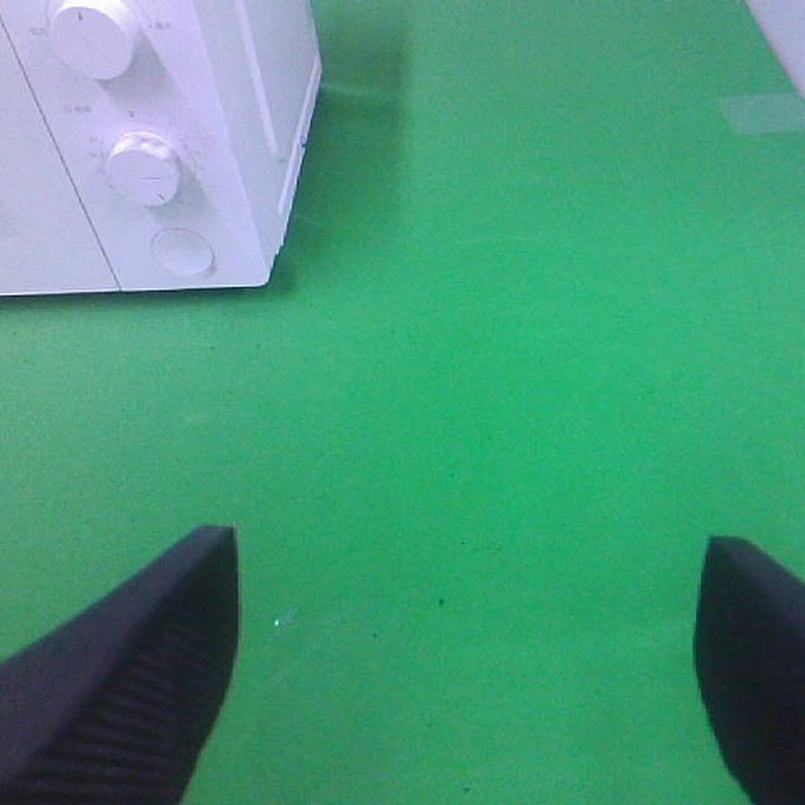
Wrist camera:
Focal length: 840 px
(1) How far is the microwave at [123, 143] from the fingertips, broken down into sideways, up-down and forward-back, in cm? Format: JSON Use signs: + is right and up and forward.
Solution: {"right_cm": -17.5, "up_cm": 2.7, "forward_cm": 35.4}
